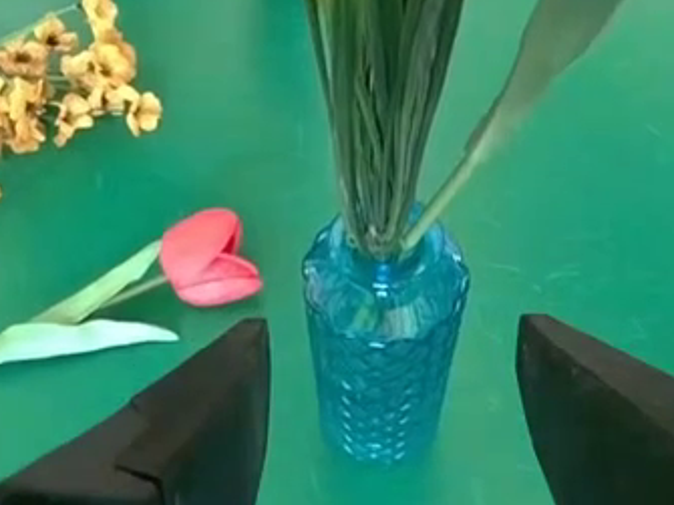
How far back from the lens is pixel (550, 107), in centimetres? 42.3
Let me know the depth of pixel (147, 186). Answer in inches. 15.5
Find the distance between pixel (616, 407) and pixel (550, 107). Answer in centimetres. 38.0
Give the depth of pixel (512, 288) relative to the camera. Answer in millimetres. 344
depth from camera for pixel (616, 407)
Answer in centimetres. 7.5
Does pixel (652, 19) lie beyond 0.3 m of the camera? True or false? True.
